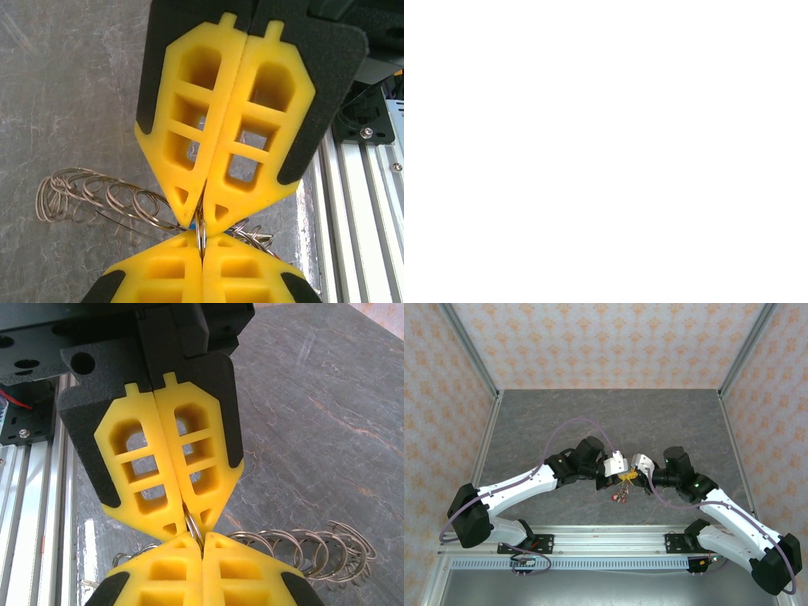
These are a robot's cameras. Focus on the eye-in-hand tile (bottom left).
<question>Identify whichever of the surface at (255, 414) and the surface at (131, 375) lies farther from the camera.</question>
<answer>the surface at (255, 414)</answer>
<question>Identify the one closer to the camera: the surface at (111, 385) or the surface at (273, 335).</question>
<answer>the surface at (111, 385)</answer>
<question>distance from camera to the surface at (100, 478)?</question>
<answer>about 76 millimetres</answer>
